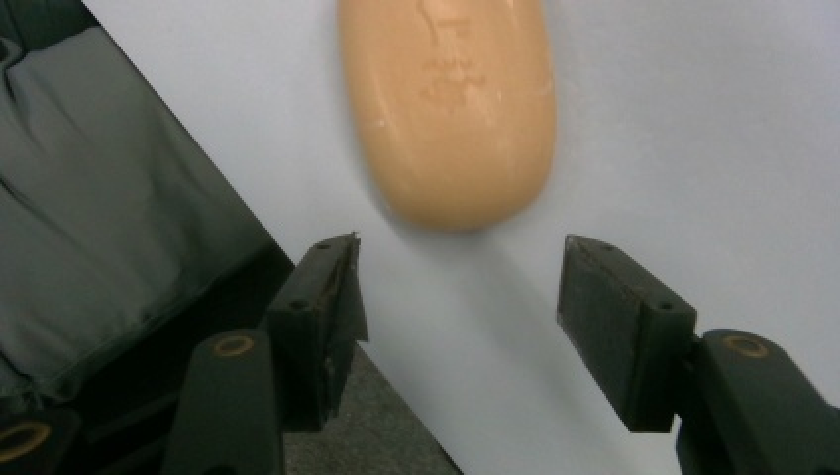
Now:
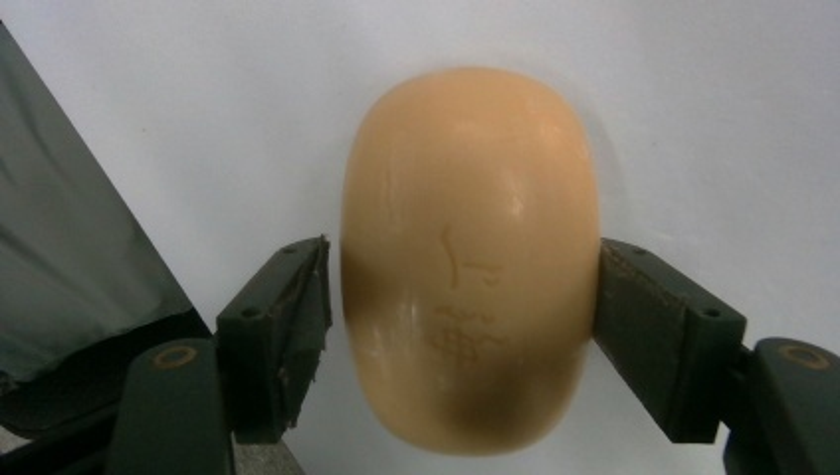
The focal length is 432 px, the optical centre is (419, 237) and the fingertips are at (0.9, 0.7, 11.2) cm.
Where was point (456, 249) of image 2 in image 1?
[430, 13]
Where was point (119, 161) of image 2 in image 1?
[152, 57]
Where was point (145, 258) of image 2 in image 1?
[164, 217]
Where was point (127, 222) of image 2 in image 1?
[146, 177]
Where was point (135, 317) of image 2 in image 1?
[156, 293]
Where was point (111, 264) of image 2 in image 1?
[133, 228]
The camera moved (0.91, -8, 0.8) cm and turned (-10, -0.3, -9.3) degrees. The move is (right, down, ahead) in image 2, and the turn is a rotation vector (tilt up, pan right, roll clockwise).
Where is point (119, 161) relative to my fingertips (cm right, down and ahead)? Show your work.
Match in image 1: (152, 57)
Lens distortion: small
With the camera's turn undone = (152, 57) rotated by (10, 0.3, 9.3) degrees = (170, -85)
Parallax in y = -85 − 161 = -246 px
Pixels from centre = -85 − 237 = -322 px
Depth = (focal length × move down − pixels from centre × move ahead) ÷ parallax = (432 × (-8) − (-322) × 0.8) ÷ (-246) = (-3456 − (-257.6)) ÷ (-246) = -3198.4 ÷ (-246) = 13.0 cm
Right of the camera = (x − centre x) × depth ÷ focal length = (119 − 419) × 13.0 ÷ 432 = -9.0 cm
Down from the camera = (y − centre y) × depth ÷ focal length = (161 − 237) × 13.0 ÷ 432 = -2.3 cm
Offset = (right, down, depth) − fingertips = (-9.0, -2.3, 13.0) − (0.9, 0.7, 11.2) = (-9.9, -3.0, 1.8) cm
If I closed now, would that point be between the fingertips? no
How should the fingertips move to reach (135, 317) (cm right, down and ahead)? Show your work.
Match in image 1: (156, 293)
Lens distortion: small
With the camera's turn undone = (156, 293) rotated by (10, 0.3, 9.3) degrees = (159, 175)
Parallax in y = 175 − 317 = -142 px
Pixels from centre = 175 − 237 = -62 px
Depth = (focal length × move down − pixels from centre × move ahead) ÷ parallax = (432 × (-8) − (-62) × 0.8) ÷ (-142) = (-3456 − (-49.6)) ÷ (-142) = -3406.4 ÷ (-142) = 24.0 cm
Right of the camera = (x − centre x) × depth ÷ focal length = (135 − 419) × 24.0 ÷ 432 = -15.8 cm
Down from the camera = (y − centre y) × depth ÷ focal length = (317 − 237) × 24.0 ÷ 432 = 4.4 cm
Offset = (right, down, depth) − fingertips = (-15.8, 4.4, 24.0) − (0.9, 0.7, 11.2) = (-16.7, 3.7, 12.8) cm
If I closed now, would that point be between the fingertips? no
